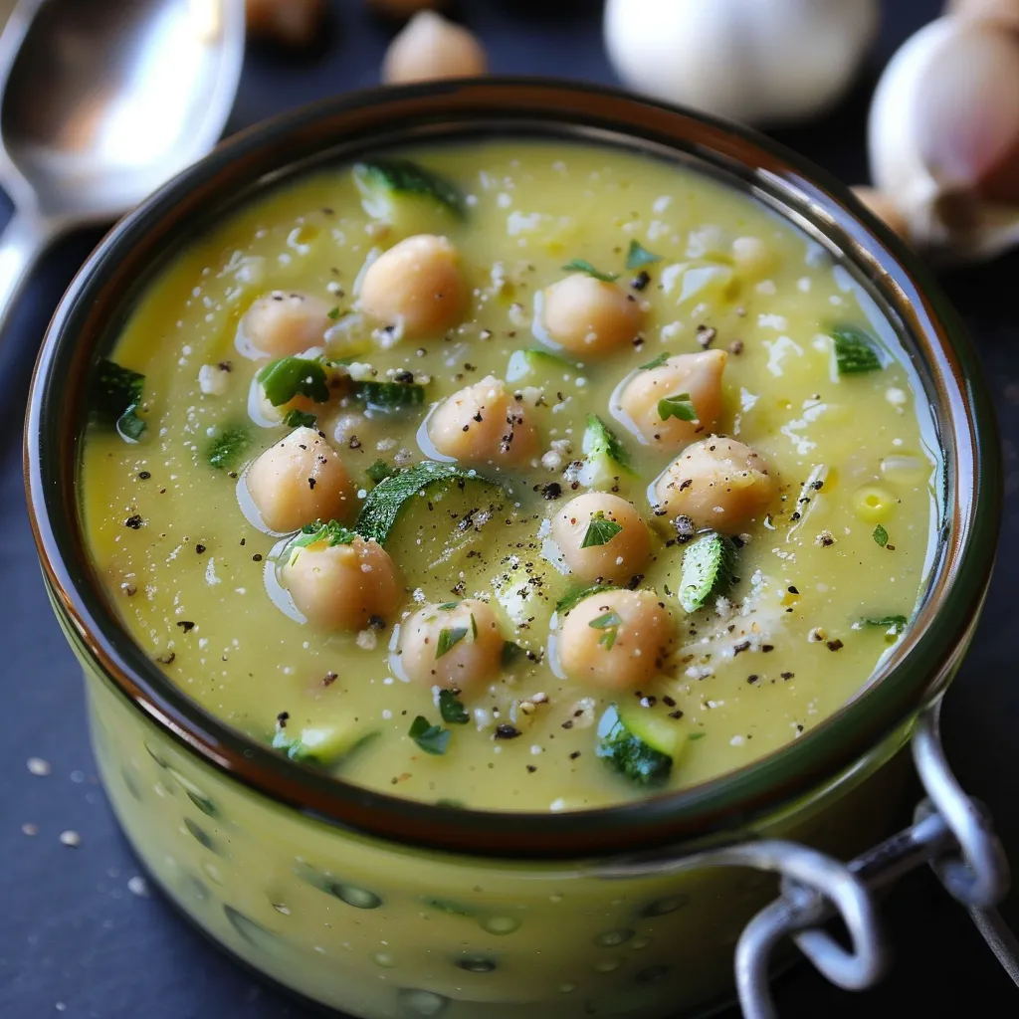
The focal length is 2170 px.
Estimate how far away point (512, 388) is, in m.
0.239
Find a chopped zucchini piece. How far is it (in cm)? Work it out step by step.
Position in the image: (404, 186)
Edge pixels: (353, 179), (463, 198)
Apparent size = √((463 − 353)² + (198 − 179)²) = 112 px
Physical size ≈ 1.3 cm
Depth = focal length × physical size / apparent size = 2170 × 1.3 / 112 = 25.2 cm
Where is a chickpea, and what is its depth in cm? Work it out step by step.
Position in the image: (715, 485)
Edge pixels: (653, 492), (773, 480)
Apparent size = √((773 − 653)² + (492 − 480)²) = 121 px
Physical size ≈ 1.3 cm
Depth = focal length × physical size / apparent size = 2170 × 1.3 / 121 = 23.3 cm
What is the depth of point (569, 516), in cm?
22.4
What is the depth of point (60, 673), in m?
0.260
